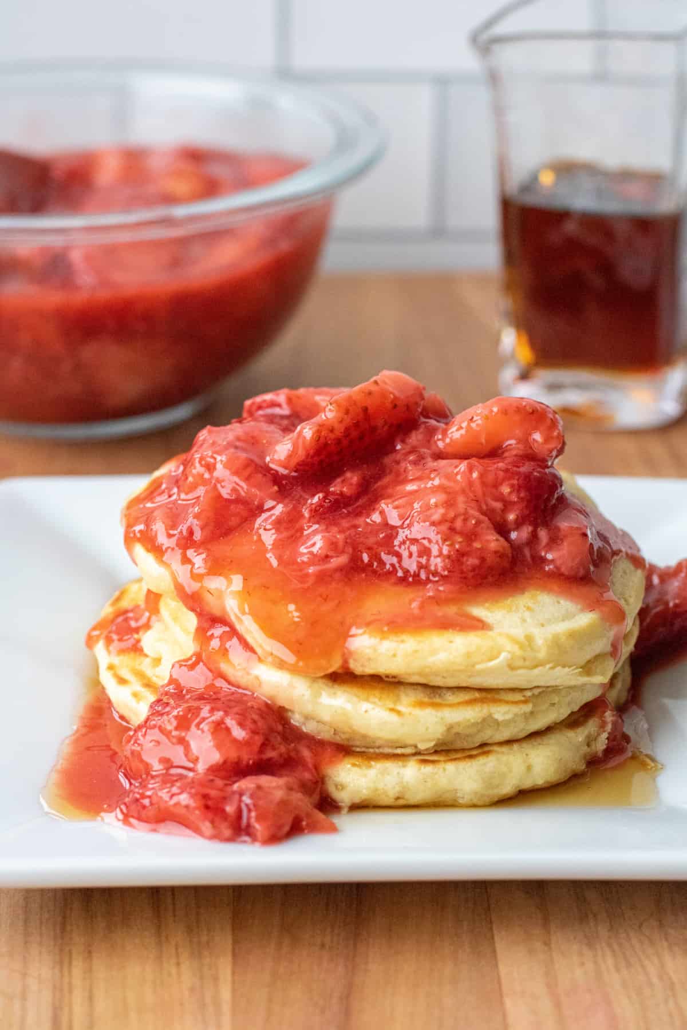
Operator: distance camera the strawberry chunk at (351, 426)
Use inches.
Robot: 14.6 inches
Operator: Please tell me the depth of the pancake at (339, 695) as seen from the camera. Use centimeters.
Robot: 36.0 centimeters
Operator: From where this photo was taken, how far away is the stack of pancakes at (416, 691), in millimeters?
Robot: 362 millimeters
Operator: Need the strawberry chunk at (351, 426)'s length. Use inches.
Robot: 1.3 inches
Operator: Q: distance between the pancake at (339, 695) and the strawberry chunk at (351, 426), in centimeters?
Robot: 5.2 centimeters
